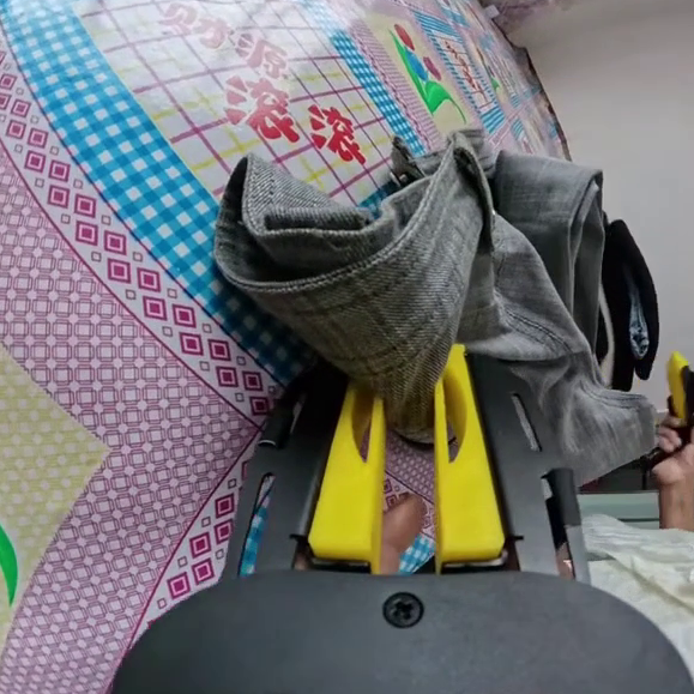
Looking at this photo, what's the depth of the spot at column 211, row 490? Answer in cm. Approximately 10.1 cm
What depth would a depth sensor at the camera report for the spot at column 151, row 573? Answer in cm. Approximately 8.3 cm
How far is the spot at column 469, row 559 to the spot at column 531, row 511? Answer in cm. Approximately 1.7 cm
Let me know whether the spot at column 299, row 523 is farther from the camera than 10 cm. Nope
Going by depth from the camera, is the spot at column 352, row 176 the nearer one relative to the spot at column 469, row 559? Nope
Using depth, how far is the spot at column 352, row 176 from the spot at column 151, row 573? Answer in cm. Approximately 18.8 cm
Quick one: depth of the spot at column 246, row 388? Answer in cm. Approximately 11.5 cm
